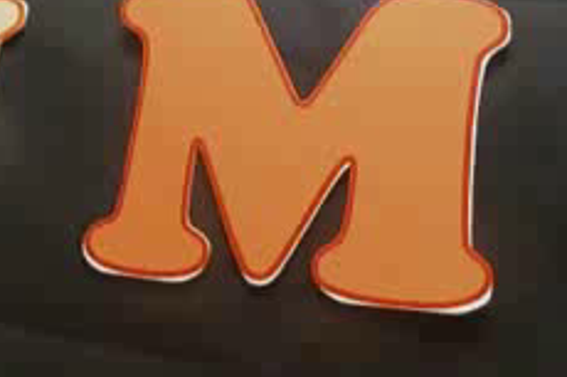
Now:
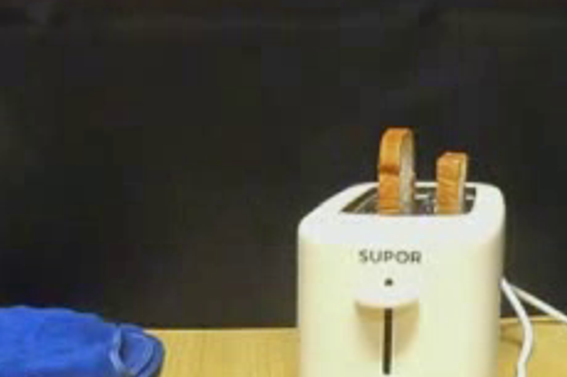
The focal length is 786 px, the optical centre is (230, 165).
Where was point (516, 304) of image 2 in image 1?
out of view
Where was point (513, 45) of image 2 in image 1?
out of view
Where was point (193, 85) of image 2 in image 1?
out of view
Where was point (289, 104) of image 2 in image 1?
out of view
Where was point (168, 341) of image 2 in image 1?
out of view
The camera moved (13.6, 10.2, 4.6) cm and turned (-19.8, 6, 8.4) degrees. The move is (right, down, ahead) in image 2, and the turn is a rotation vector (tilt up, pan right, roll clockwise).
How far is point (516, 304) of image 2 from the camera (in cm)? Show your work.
Same point in image 1: out of view, so can't triangulate
Depth by eye ≈ 65.4 cm
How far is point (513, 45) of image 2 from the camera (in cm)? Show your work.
Same point in image 1: out of view, so can't triangulate
Depth by eye ≈ 60.6 cm
